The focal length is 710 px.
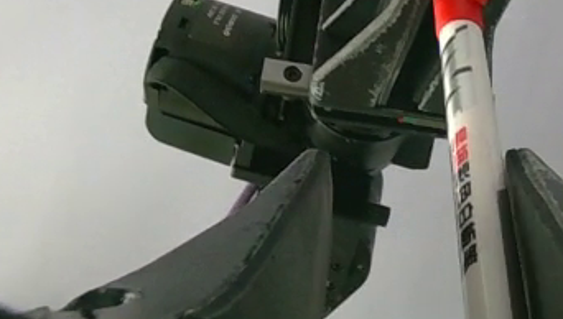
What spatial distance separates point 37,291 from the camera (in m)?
0.833

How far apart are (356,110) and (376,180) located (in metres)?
0.133

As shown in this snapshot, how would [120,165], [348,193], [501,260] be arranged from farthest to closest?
[120,165] → [348,193] → [501,260]

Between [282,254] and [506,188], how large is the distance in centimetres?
5.1

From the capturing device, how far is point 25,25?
0.749m

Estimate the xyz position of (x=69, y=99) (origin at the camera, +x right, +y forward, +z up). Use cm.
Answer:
(-20.6, 76.6, 6.3)

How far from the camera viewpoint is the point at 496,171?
128mm

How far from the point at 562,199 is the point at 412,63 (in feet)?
0.334

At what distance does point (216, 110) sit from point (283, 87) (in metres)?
0.092

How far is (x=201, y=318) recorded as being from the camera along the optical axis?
6.9cm

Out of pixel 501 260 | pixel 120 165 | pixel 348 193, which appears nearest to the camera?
pixel 501 260

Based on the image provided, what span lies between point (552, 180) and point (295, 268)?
4.7cm

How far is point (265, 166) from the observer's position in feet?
1.127

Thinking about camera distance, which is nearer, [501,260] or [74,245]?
[501,260]

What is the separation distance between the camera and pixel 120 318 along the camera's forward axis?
0.071 meters

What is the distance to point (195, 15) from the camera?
0.321 m

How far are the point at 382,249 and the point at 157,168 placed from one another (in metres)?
0.249

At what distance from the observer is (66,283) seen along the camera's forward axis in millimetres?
827

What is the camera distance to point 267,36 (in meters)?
0.318

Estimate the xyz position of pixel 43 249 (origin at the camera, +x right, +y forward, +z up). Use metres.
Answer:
(-0.240, 0.818, -0.090)

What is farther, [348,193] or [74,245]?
[74,245]

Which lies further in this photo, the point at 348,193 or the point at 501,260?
the point at 348,193

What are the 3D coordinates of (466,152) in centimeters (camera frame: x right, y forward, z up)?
(3.5, 13.3, 0.1)
